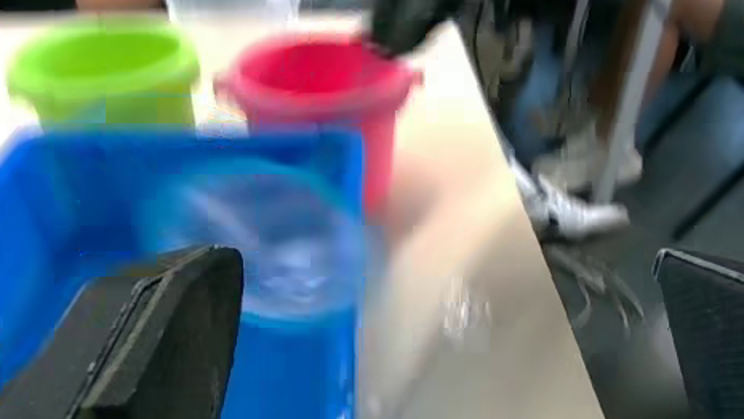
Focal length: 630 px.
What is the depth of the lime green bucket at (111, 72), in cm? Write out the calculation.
True span ≈ 11.4 cm
Endpoints: (8, 74), (197, 72)
Span in pixels = √((197 - 8)² + (74 - 72)²) = 189 px
Depth = focal length × true span / span in pixels = 630 × 11.4 / 189 = 38.0 cm
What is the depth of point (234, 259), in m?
0.093
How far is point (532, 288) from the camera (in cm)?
38.7
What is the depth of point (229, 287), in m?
0.090
